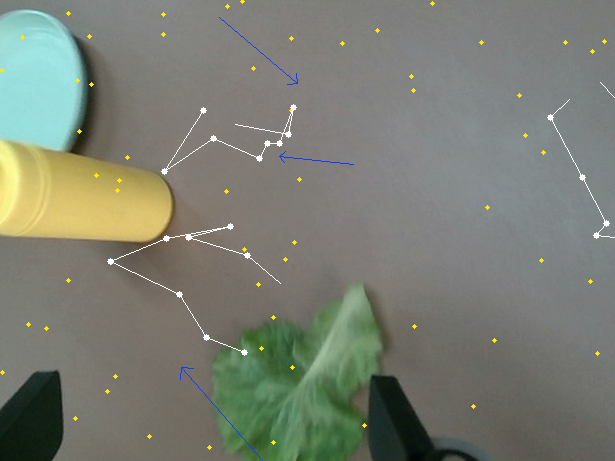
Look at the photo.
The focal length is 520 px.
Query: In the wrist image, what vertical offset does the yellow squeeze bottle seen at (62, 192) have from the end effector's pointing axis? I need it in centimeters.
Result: up by 4.1 cm
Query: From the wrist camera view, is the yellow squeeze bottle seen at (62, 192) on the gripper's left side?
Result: yes
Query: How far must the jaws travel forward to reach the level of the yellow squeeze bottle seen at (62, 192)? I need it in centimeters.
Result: around 19.4 cm
